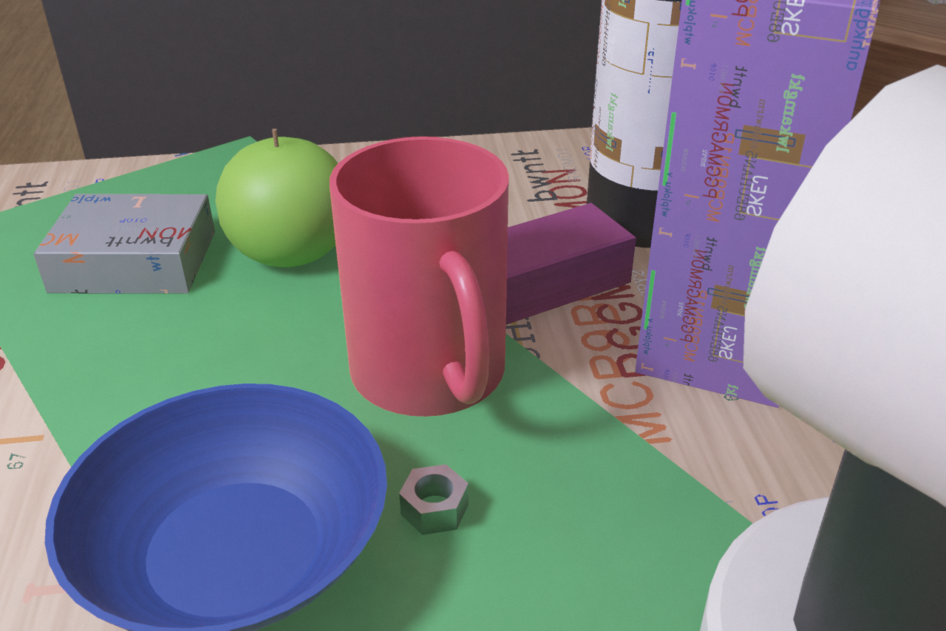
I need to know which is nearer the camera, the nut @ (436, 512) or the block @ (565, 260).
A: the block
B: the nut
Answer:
B
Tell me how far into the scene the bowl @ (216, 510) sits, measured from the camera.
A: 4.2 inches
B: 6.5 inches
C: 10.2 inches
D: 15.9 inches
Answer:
D
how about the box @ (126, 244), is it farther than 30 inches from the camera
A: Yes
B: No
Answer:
B
